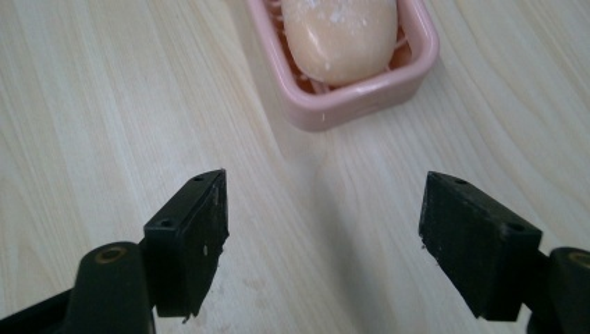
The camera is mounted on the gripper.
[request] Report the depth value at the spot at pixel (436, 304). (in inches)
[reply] 6.3
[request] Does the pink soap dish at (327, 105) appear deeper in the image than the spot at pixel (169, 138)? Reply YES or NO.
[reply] NO
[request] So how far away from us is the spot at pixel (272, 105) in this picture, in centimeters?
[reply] 18.4
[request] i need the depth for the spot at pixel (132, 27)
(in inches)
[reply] 7.7
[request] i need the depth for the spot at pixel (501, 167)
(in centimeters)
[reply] 17.1
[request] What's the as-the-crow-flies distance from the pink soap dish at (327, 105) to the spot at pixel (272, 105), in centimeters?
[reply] 4.7
